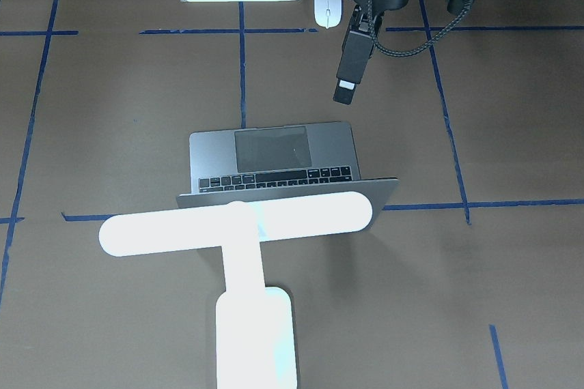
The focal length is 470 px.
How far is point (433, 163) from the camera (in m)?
0.889
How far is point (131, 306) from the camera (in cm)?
76.0
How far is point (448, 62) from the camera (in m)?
0.994
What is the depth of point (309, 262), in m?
0.806
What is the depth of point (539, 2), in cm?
106.8
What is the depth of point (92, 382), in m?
0.718
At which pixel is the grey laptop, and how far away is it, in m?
(231, 166), 0.860 m
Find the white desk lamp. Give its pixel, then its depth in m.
(257, 324), 0.435 m
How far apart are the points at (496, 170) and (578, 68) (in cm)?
32.9
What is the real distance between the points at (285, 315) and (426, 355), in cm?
23.3
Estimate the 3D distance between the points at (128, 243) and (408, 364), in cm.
51.6
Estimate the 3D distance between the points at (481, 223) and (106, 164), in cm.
68.6
